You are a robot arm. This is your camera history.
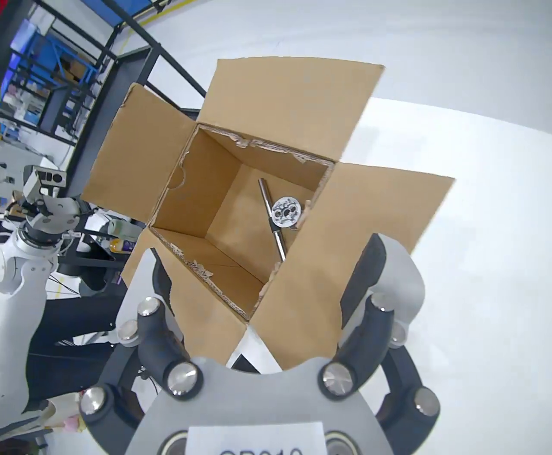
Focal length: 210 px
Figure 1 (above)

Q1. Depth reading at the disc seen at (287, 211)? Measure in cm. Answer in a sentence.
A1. Its depth is about 41.7 cm.

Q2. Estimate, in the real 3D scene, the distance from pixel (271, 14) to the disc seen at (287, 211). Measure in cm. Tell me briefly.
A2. Just about 201.0 cm.

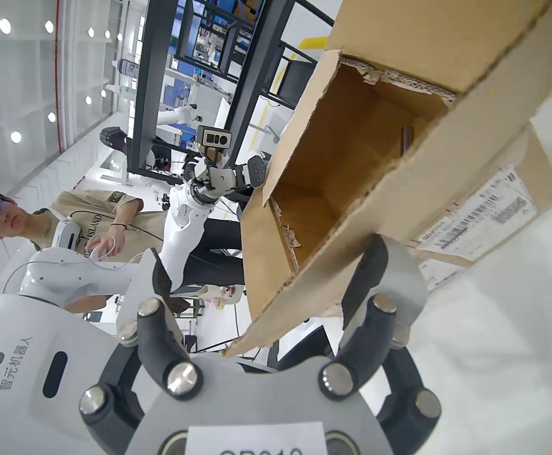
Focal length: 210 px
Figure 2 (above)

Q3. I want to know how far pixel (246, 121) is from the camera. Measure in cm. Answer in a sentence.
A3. Pixel (246, 121) sits about 72.5 cm away.

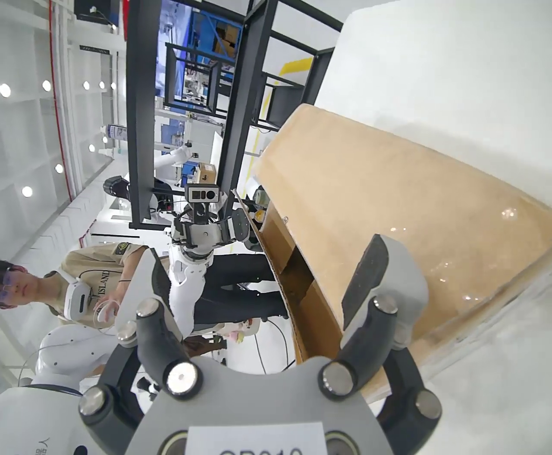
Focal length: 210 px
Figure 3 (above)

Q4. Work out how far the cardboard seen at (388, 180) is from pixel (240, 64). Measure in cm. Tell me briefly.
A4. Looks like 88.6 cm.

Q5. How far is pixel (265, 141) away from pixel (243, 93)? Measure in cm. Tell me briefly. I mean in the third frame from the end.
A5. Around 10.9 cm, point to point.

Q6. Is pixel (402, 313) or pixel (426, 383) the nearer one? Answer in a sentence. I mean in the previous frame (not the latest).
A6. Pixel (402, 313) is closest.

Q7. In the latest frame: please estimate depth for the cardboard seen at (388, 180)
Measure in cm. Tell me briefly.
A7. Depth: 15.4 cm.

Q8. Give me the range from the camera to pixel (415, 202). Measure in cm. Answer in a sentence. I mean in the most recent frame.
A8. I'd estimate 13.5 cm.

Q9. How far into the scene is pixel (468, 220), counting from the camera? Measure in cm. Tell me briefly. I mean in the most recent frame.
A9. About 10.9 cm.

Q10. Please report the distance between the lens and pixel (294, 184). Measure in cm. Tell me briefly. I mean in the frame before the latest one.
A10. 46.0 cm or so.

